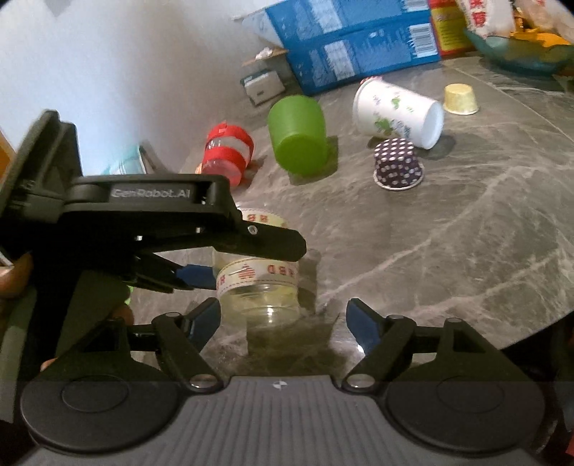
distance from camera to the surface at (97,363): 5.3 cm
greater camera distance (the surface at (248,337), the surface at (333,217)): The surface at (333,217)
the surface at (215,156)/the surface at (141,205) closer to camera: The surface at (141,205)
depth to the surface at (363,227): 21.0 cm
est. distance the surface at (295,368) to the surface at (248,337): 4.6 cm
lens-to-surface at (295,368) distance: 15.9 cm
